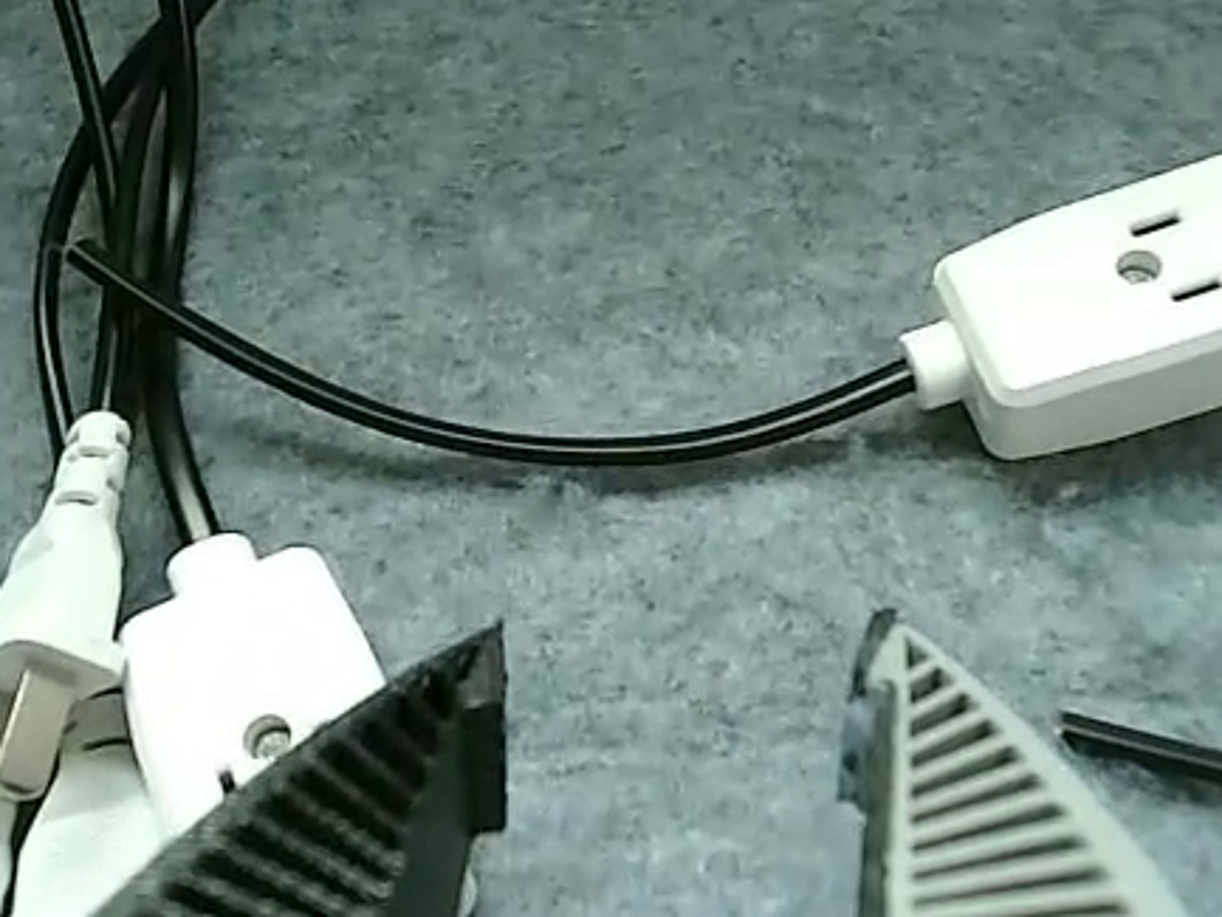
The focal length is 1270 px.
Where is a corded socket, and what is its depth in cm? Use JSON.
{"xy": [1155, 303], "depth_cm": 16.6}
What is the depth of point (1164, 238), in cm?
17.0
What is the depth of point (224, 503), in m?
0.185
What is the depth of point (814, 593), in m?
0.172
